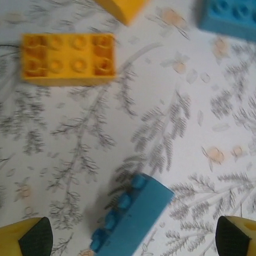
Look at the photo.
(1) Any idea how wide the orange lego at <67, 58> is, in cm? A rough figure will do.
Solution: Approximately 3 cm.
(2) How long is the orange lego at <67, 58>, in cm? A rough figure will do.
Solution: Approximately 6 cm.
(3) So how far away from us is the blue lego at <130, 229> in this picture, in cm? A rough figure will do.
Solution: Around 14 cm.
